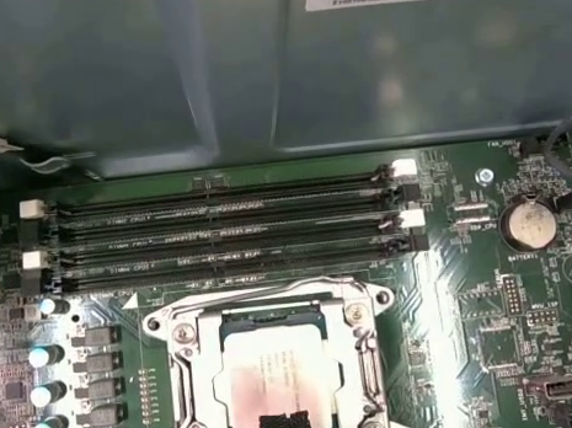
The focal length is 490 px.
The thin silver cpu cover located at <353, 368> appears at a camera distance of 190 mm.
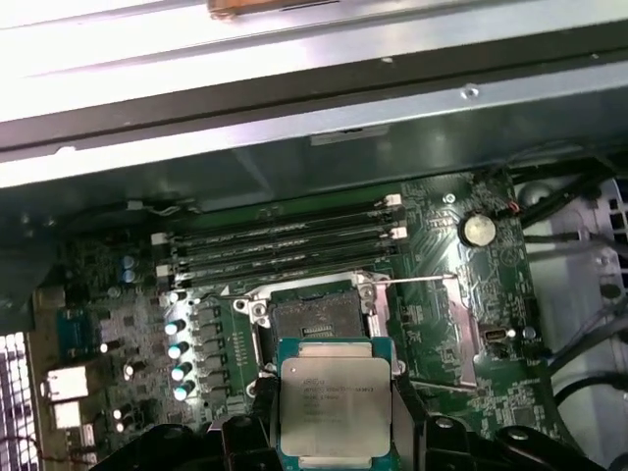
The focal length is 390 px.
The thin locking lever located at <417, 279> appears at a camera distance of 252 mm.
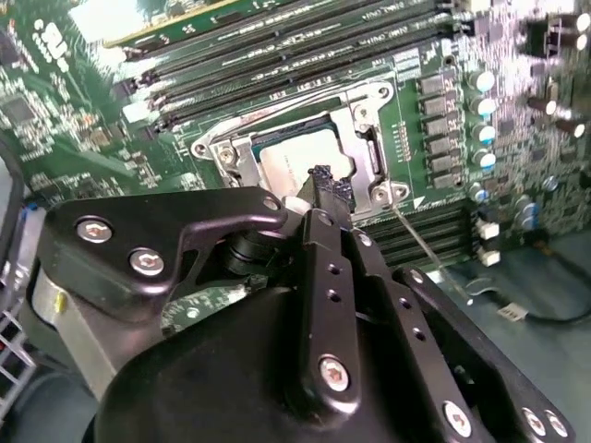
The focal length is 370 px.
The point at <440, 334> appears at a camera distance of 103 mm.
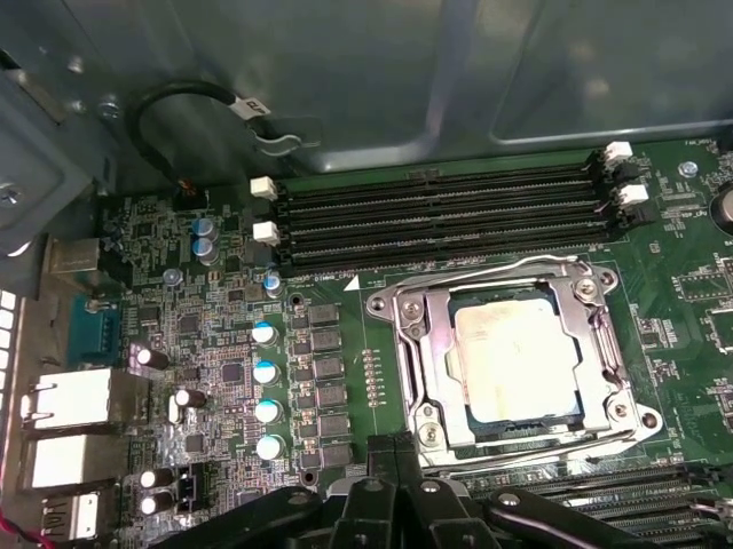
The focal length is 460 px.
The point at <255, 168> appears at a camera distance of 193 mm.
